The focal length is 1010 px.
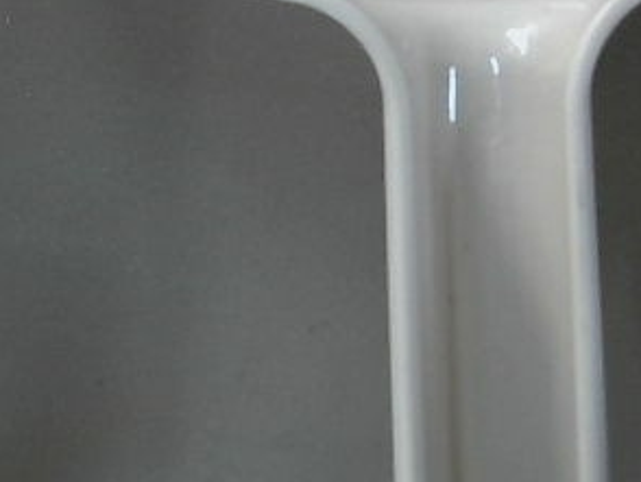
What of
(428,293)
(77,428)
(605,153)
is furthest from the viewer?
(77,428)

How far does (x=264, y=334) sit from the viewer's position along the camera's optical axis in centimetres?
23.4

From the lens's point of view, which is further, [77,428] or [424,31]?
[77,428]

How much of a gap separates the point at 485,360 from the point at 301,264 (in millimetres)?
85

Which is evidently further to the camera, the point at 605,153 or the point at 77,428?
the point at 77,428

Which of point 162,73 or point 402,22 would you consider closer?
point 402,22

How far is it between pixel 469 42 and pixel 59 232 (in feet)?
0.38

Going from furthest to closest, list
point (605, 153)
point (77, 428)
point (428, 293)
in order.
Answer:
point (77, 428) → point (605, 153) → point (428, 293)

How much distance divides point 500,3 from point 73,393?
13.8 cm

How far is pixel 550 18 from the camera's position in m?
0.16

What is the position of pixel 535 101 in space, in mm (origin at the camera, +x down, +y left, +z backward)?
(-22, -33, -155)

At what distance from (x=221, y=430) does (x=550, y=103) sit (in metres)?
0.12

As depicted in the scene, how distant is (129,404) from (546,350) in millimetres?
121

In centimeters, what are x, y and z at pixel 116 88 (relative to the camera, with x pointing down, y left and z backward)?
(-3.4, 4.5, -23.1)

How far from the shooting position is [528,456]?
0.15 meters

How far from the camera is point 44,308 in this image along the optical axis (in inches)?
9.45

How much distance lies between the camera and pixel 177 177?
0.761ft

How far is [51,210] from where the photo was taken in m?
0.24

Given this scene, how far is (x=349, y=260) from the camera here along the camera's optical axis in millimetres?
229

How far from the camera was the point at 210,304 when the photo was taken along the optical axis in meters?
0.23

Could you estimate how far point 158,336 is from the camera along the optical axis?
0.778 feet

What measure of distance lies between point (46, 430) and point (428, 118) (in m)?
0.13

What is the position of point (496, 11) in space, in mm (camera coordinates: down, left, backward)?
(-37, -28, -162)
